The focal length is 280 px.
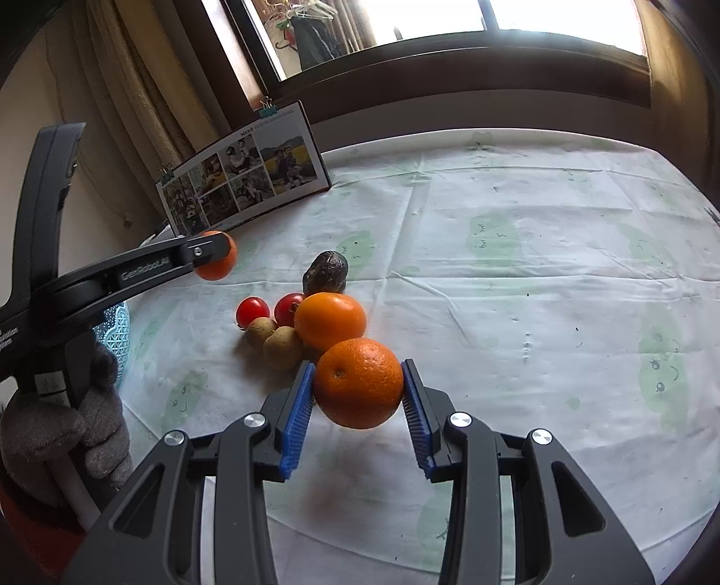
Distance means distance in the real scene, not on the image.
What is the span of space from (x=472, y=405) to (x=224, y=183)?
43.2 cm

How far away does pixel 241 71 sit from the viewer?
59.0cm

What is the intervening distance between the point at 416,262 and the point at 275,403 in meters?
0.155

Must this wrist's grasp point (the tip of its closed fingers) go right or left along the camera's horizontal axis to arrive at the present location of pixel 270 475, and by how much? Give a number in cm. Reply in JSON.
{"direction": "left", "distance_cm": 2.5}

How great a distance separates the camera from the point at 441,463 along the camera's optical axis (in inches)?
2.45

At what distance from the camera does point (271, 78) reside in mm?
674

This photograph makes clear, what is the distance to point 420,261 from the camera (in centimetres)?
20.7

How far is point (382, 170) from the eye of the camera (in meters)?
0.355

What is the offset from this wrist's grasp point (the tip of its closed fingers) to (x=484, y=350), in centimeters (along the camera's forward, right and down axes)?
(1.0, 6.9, -0.7)

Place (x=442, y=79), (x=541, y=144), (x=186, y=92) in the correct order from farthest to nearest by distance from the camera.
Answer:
(x=186, y=92), (x=442, y=79), (x=541, y=144)

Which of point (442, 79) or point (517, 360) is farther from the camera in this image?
point (442, 79)

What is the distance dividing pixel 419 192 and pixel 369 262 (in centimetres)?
11.7

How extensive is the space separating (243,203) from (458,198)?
313 millimetres

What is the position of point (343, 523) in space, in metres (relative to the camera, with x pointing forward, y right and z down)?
(0.099, -0.007, 0.108)

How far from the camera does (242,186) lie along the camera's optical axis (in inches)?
14.72

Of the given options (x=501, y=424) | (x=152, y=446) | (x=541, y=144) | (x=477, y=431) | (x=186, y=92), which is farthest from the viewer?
(x=186, y=92)

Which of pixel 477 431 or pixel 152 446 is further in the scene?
pixel 152 446

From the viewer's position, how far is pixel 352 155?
16.18 inches

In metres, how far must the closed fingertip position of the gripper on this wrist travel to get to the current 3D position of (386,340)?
0.043

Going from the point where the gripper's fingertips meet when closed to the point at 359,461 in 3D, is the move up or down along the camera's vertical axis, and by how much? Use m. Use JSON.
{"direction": "down", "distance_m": 0.046}

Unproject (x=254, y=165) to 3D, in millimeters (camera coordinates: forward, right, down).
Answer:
(360, -153, -195)

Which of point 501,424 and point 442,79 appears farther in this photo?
point 442,79

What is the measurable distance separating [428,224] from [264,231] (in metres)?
0.219

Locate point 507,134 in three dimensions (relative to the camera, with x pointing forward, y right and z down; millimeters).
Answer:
(311, 219, -237)

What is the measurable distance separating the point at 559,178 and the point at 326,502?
35.6 centimetres

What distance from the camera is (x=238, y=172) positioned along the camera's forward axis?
0.364 meters

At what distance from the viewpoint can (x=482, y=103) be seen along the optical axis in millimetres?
492
